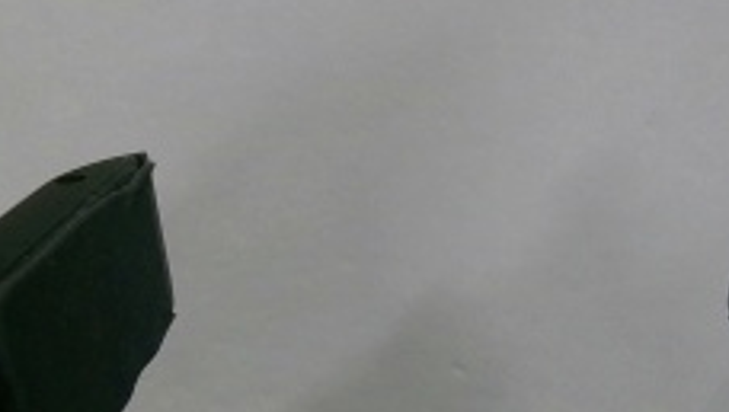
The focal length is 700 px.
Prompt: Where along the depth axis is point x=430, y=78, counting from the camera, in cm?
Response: 17.3 centimeters

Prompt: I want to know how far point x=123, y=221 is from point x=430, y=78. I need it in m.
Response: 0.102 meters

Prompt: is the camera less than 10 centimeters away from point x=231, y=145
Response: no

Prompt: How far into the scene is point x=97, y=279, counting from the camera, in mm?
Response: 84 millimeters

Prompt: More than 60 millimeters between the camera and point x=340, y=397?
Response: yes

